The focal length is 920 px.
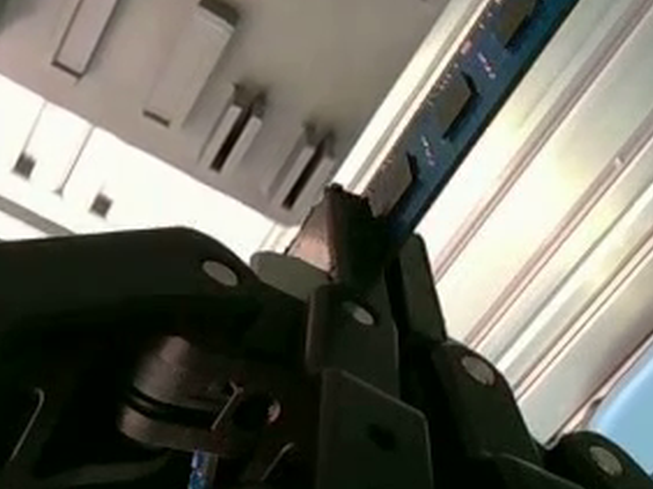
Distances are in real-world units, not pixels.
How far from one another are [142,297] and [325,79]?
0.315 meters

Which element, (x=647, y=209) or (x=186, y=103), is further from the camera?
(x=647, y=209)

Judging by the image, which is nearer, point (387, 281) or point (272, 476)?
point (272, 476)

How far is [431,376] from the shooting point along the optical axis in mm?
131

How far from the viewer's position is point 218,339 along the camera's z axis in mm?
113

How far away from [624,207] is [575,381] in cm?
10.2

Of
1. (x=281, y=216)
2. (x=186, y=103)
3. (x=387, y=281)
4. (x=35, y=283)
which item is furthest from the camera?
(x=281, y=216)

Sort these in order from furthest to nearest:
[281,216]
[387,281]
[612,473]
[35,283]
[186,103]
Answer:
1. [281,216]
2. [186,103]
3. [387,281]
4. [612,473]
5. [35,283]

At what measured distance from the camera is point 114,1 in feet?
1.255

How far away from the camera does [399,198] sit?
0.162m

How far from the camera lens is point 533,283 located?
462 millimetres

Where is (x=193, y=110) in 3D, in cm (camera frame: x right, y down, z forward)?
(-5.9, -5.9, 41.2)

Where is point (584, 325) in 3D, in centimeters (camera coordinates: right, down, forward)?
(13.2, 4.2, 47.4)

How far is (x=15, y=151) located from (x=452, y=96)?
1.036 feet

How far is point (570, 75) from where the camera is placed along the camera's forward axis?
1.361 feet

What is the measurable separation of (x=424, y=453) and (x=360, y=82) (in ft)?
1.062

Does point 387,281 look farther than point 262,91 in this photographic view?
No

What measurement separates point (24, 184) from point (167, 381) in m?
0.353

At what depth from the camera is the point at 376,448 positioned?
0.095 metres

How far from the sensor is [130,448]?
110 mm

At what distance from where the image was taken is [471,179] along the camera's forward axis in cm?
43.7

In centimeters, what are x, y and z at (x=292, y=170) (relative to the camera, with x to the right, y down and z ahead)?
(-1.5, -3.2, 40.4)

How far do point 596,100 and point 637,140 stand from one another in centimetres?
2.9
